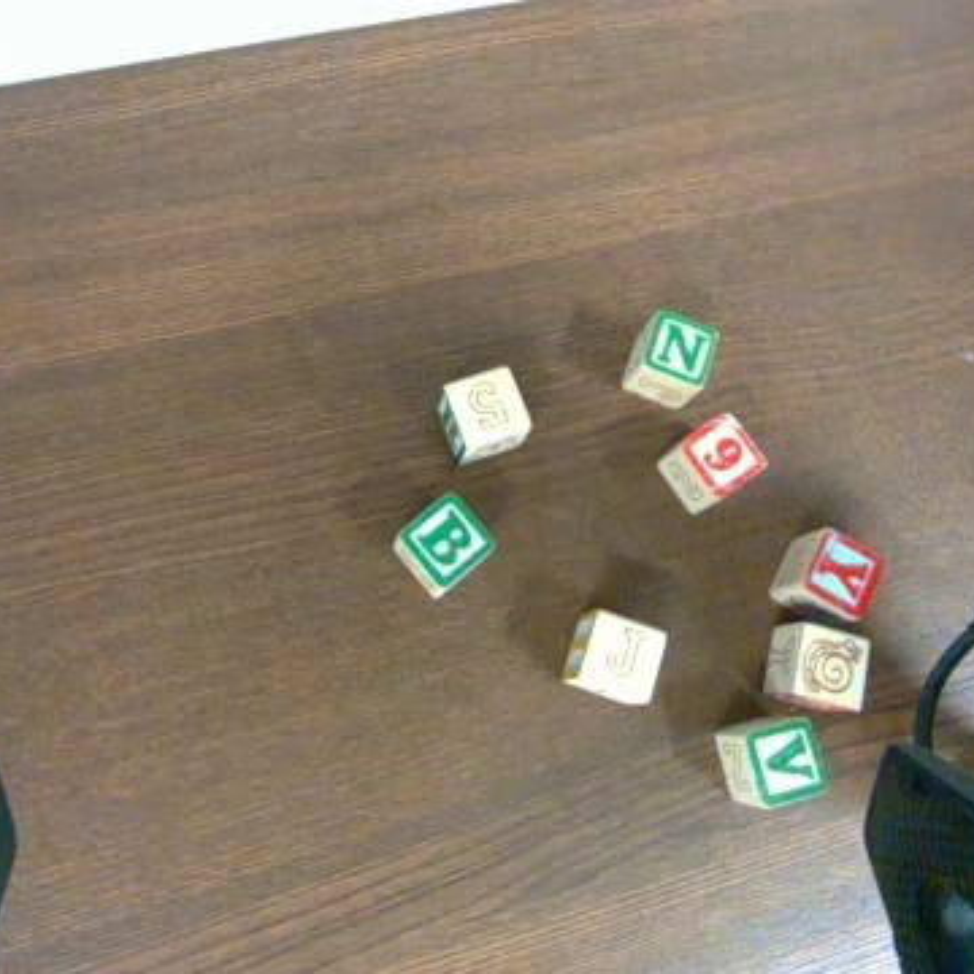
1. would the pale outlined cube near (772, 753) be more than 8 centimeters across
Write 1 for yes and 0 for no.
0
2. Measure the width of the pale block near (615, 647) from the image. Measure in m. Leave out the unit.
0.036
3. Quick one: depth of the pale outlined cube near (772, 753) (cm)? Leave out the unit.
35.4
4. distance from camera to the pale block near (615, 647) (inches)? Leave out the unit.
14.1
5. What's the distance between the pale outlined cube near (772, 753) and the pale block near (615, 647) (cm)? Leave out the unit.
7.6
